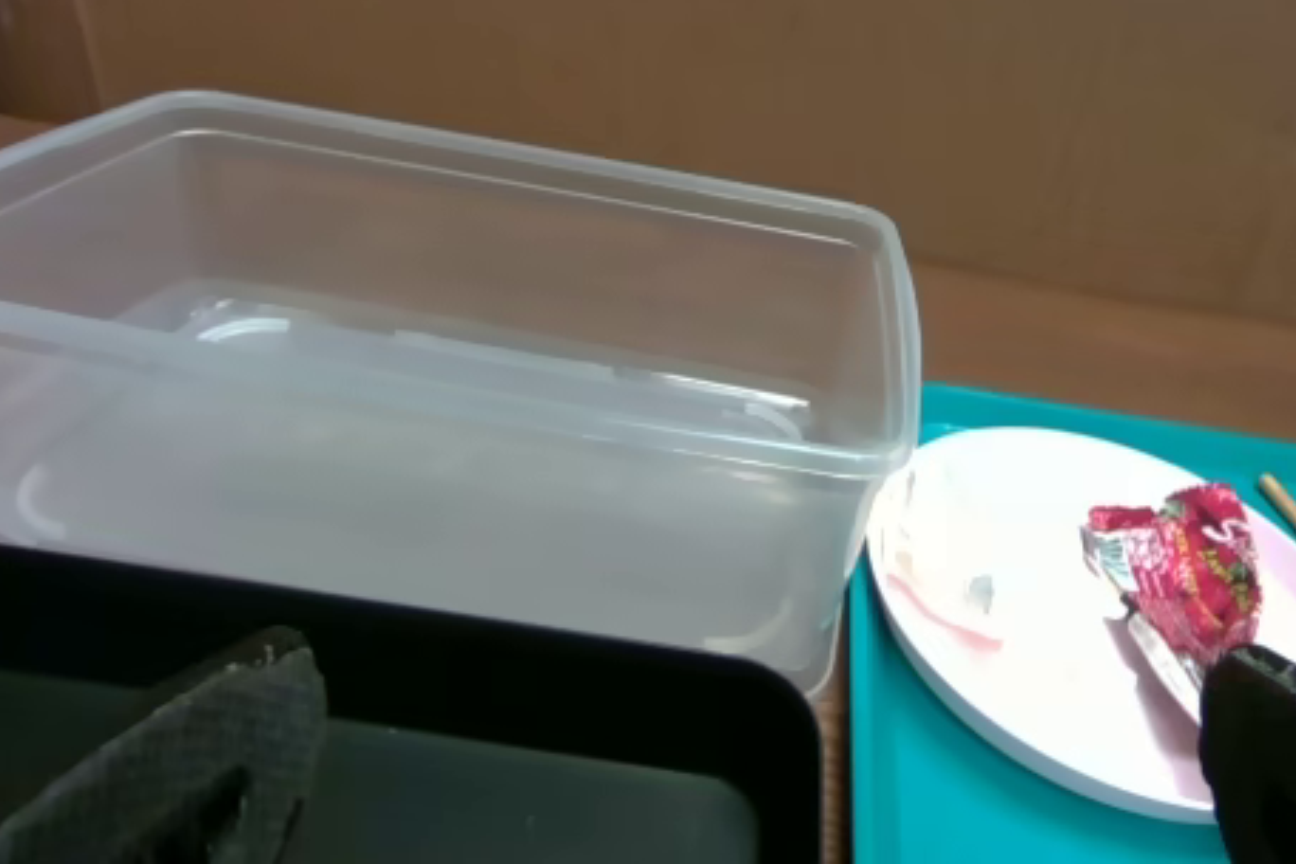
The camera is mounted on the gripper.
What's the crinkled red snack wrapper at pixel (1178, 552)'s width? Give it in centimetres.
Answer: Approx. 5.9 centimetres.
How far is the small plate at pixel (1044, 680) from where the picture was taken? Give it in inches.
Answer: Approx. 12.3 inches.
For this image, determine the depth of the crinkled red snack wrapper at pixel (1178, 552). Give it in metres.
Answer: Approx. 0.341 metres.
